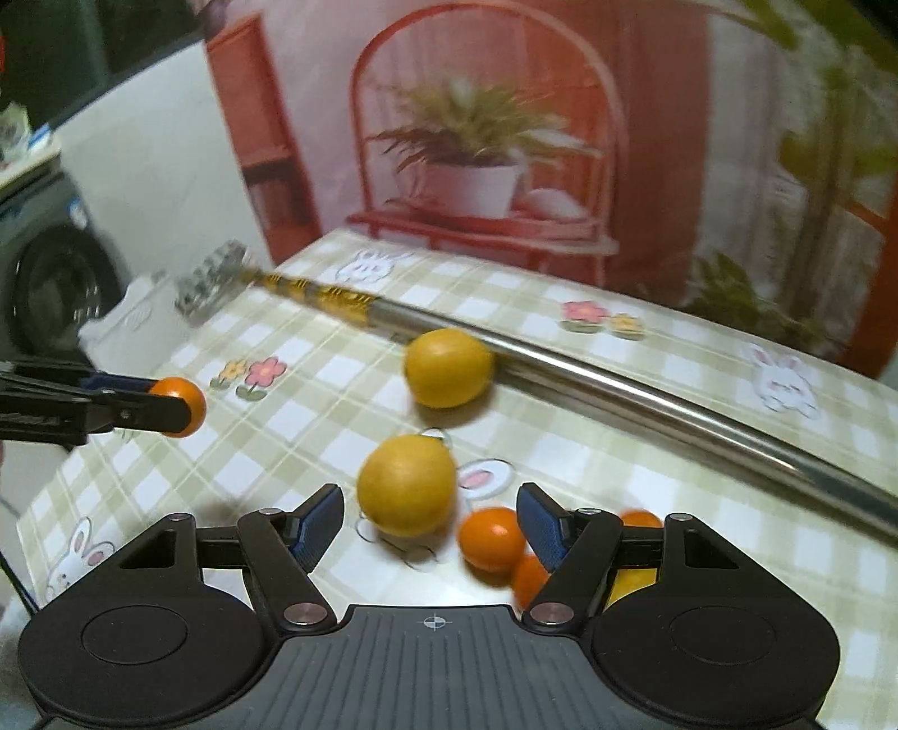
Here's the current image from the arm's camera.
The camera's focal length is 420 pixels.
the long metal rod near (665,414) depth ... 248 millimeters
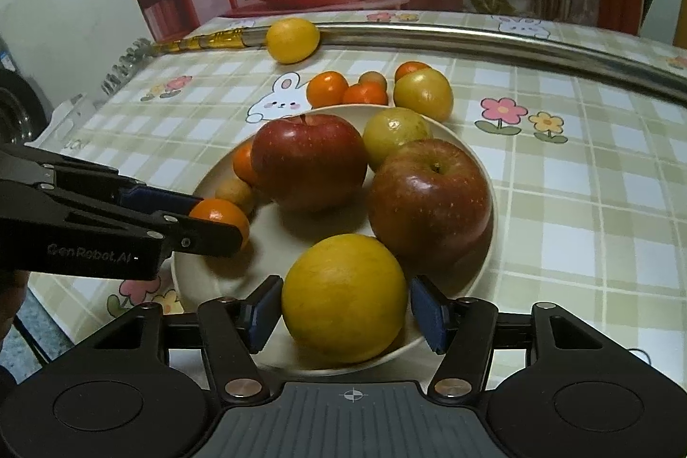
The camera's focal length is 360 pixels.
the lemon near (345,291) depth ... 120 millimeters
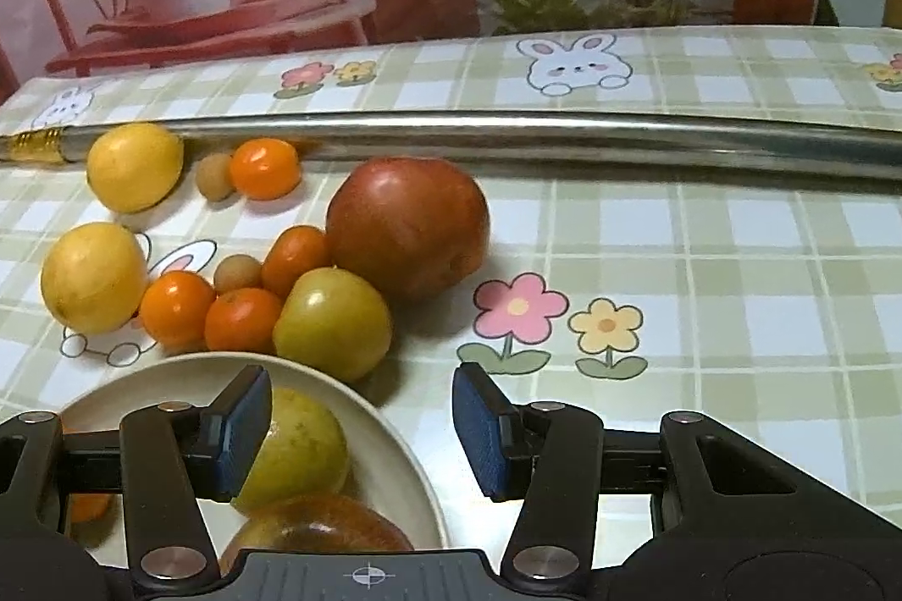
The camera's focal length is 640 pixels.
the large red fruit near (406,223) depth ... 255 millimeters
